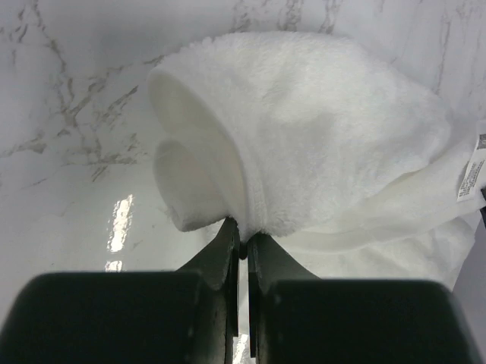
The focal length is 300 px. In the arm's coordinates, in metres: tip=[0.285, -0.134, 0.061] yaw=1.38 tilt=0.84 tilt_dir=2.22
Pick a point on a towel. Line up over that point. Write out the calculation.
Towel: pixel (299, 134)
Where the gripper would land: (193, 192)
Error right in the image ≈ 0.070 m
Error up in the image ≈ 0.034 m
Image right, in the arm's axes = (cos(yaw), sin(yaw)) = (cos(1.38), sin(1.38)) = (0.190, 0.982)
Image up, in the arm's axes = (-sin(yaw), cos(yaw)) = (-0.982, 0.190)
Move = error right * image right + error up * image up = 0.070 * (0.190, 0.982) + 0.034 * (-0.982, 0.190) = (-0.020, 0.075) m
Target = tip + move = (0.285, -0.134) + (-0.020, 0.075) = (0.265, -0.059) m
Length of the move = sqrt((-0.020)^2 + 0.075^2) = 0.078 m
Lined up already (within 0.02 m)? 0.078 >= 0.02, so no
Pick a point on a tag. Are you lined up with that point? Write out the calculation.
Tag: pixel (468, 189)
Where the gripper would land: (193, 192)
Error right in the image ≈ 0.274 m
Error up in the image ≈ -0.033 m
Image right, in the arm's axes = (cos(yaw), sin(yaw)) = (cos(1.38), sin(1.38)) = (0.190, 0.982)
Image up, in the arm's axes = (-sin(yaw), cos(yaw)) = (-0.982, 0.190)
Move = error right * image right + error up * image up = 0.274 * (0.190, 0.982) + (-0.033) * (-0.982, 0.190) = (0.084, 0.263) m
Target = tip + move = (0.285, -0.134) + (0.084, 0.263) = (0.369, 0.129) m
Length of the move = sqrt(0.084^2 + 0.263^2) = 0.276 m
Lined up (within 0.02 m)? 0.276 >= 0.02, so no
